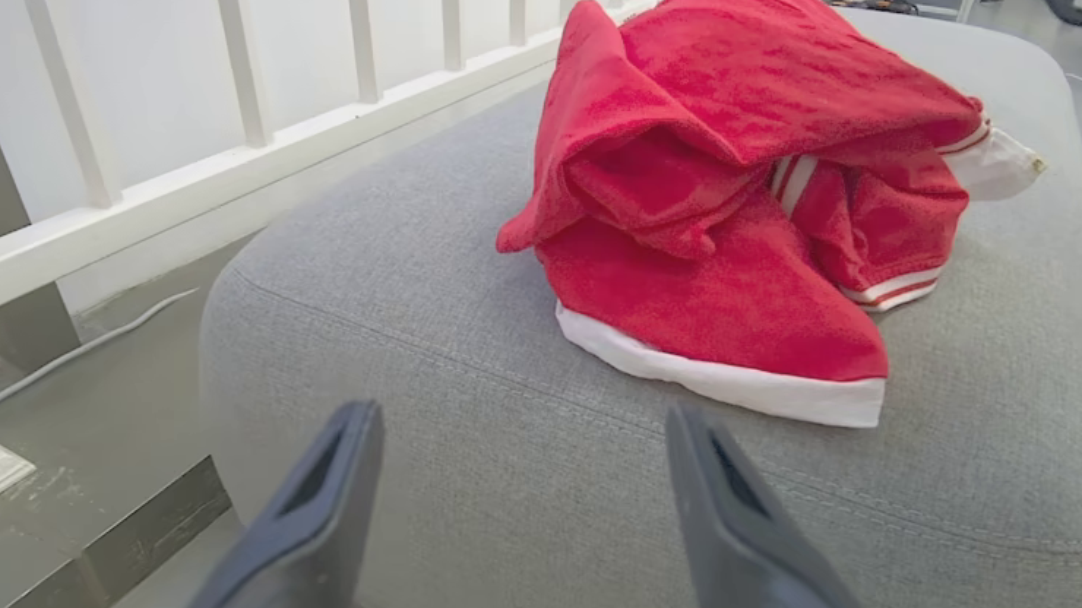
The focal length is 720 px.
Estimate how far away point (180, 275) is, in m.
0.952
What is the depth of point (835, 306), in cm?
30.4
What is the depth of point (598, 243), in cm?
34.0
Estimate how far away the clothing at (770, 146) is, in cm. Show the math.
Physical size ≈ 19.2 cm
Edge pixels: (623, 373), (851, 23)
Apparent size = sqrt((851 - 623)^2 + (373 - 23)^2) = 418 px
Depth = focal length * physical size / apparent size = 720 * 19.2 / 418 = 33.1 cm
